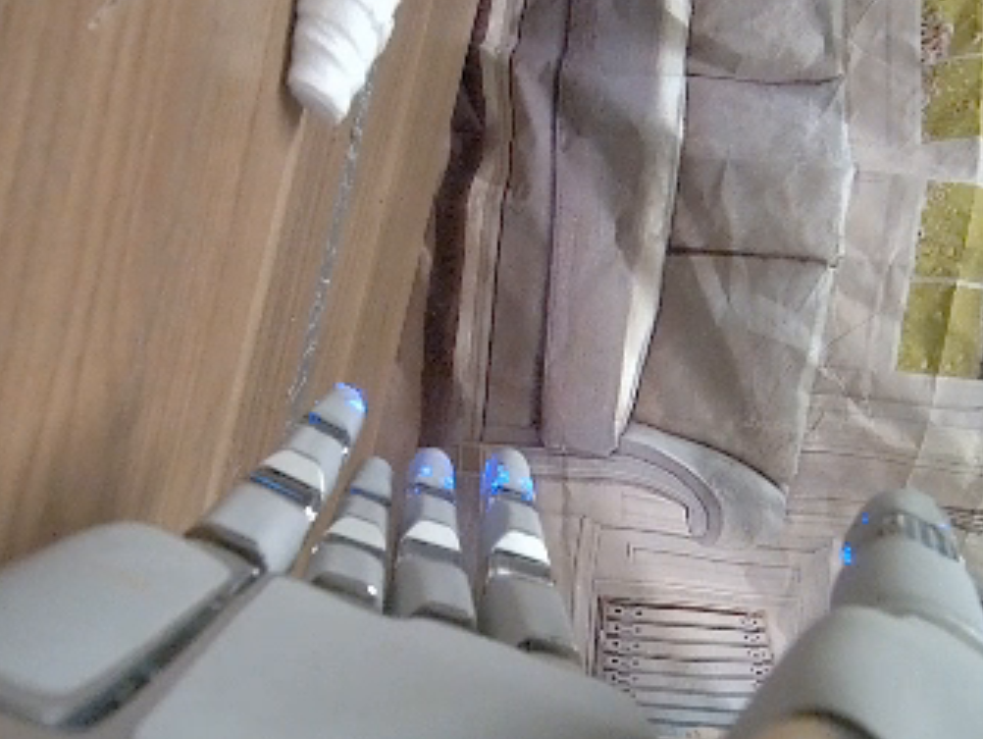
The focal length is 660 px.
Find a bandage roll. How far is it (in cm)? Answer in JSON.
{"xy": [354, 1], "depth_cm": 25.3}
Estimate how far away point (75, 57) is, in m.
0.152
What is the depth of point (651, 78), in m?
0.613
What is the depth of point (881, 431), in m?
0.587
